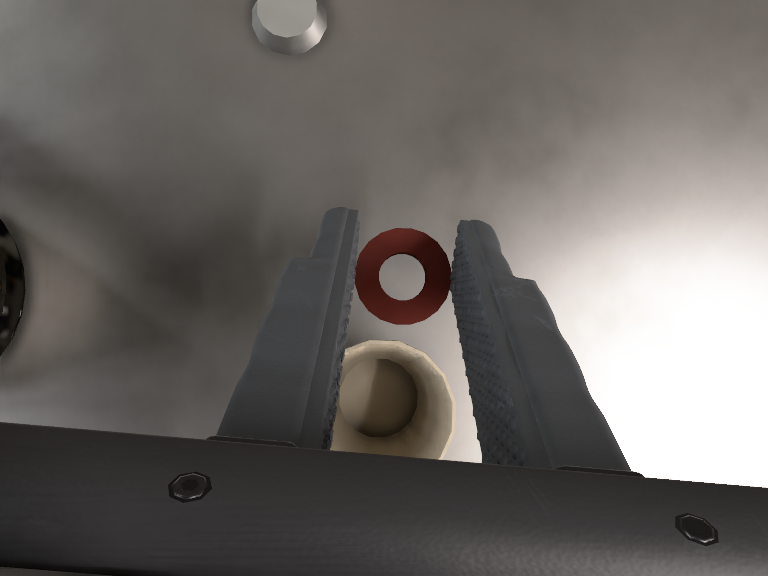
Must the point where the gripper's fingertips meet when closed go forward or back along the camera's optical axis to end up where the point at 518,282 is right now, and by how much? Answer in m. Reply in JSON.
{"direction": "back", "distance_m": 0.048}

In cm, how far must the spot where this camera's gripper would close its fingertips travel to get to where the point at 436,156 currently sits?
9.4

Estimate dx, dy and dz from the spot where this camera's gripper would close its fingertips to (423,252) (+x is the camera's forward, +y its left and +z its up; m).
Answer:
(0.000, -0.006, -0.001)

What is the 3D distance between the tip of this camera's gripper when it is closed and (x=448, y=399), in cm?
6.2

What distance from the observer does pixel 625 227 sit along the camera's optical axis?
0.288 meters

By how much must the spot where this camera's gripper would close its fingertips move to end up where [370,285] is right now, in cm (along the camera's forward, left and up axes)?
(-0.1, 1.2, -1.2)

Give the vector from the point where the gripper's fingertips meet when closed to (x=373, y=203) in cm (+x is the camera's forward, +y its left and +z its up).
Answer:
(7.8, 1.2, 2.5)

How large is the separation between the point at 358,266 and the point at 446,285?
0.030 meters

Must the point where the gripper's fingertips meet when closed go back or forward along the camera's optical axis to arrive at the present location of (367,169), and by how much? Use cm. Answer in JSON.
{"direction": "forward", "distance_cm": 7.9}

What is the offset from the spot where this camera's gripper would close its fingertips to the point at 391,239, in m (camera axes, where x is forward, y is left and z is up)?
(0.000, 0.005, 0.003)

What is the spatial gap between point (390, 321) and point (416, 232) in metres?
0.031

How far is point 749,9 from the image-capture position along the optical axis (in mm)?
296

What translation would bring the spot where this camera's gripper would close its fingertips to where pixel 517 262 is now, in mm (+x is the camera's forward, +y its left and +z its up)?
(78, -54, -2)

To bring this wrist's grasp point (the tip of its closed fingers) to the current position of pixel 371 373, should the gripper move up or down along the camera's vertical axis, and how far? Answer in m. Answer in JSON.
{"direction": "down", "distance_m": 0.052}

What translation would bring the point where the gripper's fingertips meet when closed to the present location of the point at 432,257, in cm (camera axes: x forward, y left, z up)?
(0.0, -0.9, -0.3)

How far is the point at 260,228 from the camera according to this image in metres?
0.283

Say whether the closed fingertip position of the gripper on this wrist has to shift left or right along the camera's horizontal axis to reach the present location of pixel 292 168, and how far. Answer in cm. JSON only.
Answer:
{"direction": "left", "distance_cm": 4.9}

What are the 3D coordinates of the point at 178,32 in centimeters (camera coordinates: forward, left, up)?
(28.7, 9.4, 11.7)

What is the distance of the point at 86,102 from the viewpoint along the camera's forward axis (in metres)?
0.284

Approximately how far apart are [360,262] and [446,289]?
0.098 feet
